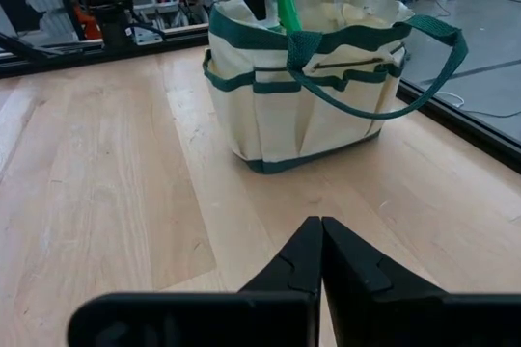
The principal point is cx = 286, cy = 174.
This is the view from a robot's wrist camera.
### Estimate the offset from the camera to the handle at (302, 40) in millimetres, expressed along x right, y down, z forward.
(10, -94, 215)

